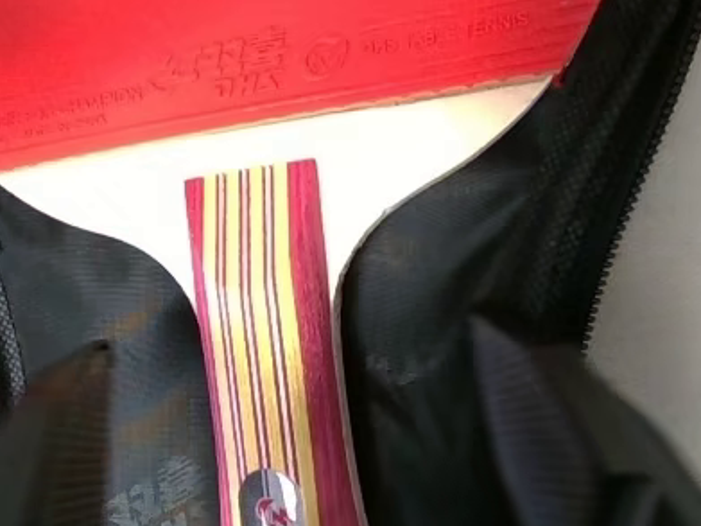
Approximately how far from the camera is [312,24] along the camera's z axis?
123 millimetres

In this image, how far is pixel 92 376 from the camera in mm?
109

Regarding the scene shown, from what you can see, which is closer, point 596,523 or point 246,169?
point 596,523

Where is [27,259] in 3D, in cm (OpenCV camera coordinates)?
(-6.9, -0.1, 14.5)

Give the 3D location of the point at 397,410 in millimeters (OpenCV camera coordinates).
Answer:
(9, 28, 132)

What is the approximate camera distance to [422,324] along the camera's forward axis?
0.130 metres

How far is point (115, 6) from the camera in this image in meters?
0.129

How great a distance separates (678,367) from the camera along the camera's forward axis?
0.456ft

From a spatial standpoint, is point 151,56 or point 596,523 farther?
point 151,56

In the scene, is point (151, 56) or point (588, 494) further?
point (151, 56)

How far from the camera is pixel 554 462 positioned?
98 mm

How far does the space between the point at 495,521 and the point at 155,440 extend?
68mm

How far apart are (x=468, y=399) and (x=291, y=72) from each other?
0.217ft

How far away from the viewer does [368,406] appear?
0.132 m

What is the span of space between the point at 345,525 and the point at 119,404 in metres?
0.050

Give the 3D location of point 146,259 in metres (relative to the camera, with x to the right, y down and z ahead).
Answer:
(-0.039, -0.001, 0.132)

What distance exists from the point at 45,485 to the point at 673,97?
12.0 cm

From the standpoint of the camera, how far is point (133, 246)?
0.132 metres

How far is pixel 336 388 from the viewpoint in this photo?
128mm

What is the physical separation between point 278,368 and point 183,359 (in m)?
0.019
